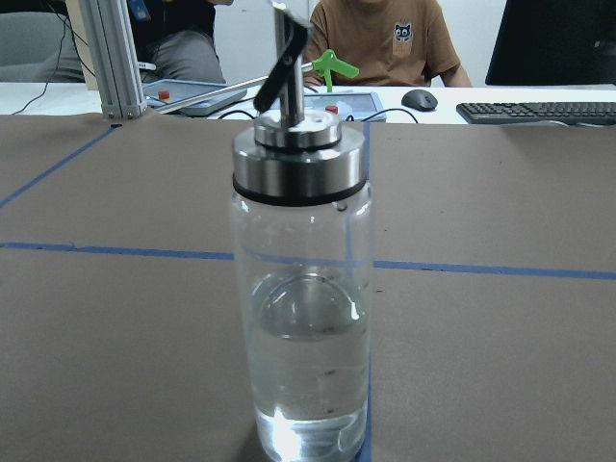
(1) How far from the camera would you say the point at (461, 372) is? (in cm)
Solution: 28.1 cm.
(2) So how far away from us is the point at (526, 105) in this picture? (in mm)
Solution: 1089 mm.
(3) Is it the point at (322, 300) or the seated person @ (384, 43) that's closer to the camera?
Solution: The point at (322, 300).
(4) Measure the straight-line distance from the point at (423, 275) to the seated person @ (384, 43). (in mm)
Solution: 1367 mm.
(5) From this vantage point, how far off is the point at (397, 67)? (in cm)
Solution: 156.9 cm.
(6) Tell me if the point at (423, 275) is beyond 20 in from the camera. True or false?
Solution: False.
